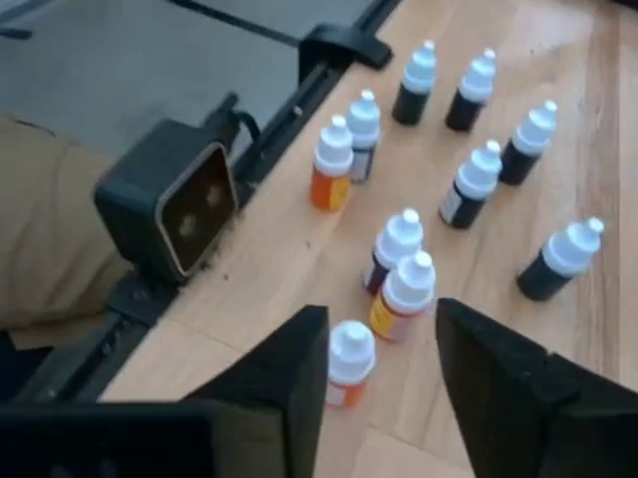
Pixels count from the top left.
With x counting up from the image's left edge, would assigning the orange-filled bottle at column 332, row 154's x to the round white cap at column 533, row 133 by mistake give an x that is too large or too small?
too small
After turning this image a quarter turn counterclockwise, is the orange-filled bottle at column 332, row 154 above or below the small bottle at column 562, row 260?
below
Would shoving the round white cap at column 533, row 133 rightward bring it closer to the middle of the picture?
no
If the small bottle at column 562, row 260 were pushed to the right in the image, would it end up nearer the photo's centre?
no
Reading the picture as a north-up map, is the small bottle at column 562, row 260 further north than the orange-filled bottle at column 332, row 154?
no
